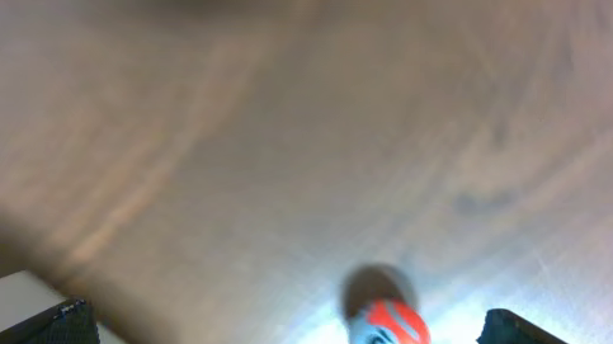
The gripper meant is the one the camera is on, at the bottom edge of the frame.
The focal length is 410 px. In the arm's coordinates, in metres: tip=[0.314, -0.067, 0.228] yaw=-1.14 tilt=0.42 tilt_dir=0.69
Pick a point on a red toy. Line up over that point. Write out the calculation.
Red toy: at (388, 334)
Where the gripper would land: (321, 223)
Gap right in the image ≈ 0.047 m
Gap up in the image ≈ -0.068 m
Image right, in the arm's axes = (cos(yaw), sin(yaw)) = (cos(-1.14), sin(-1.14)) = (0.418, -0.909)
Image up, in the arm's axes = (-sin(yaw), cos(yaw)) = (0.909, 0.418)
Move = gap right × image right + gap up × image up = 0.047 × (0.418, -0.909) + (-0.068) × (0.909, 0.418) = (-0.042, -0.071) m
Target = tip + move = (0.314, -0.067) + (-0.042, -0.071) = (0.272, -0.138) m
Distance to move = √((-0.042)² + (-0.071)²) = 0.082 m
Already lined up (within 0.02 m)? 0.082 ≥ 0.02, so no
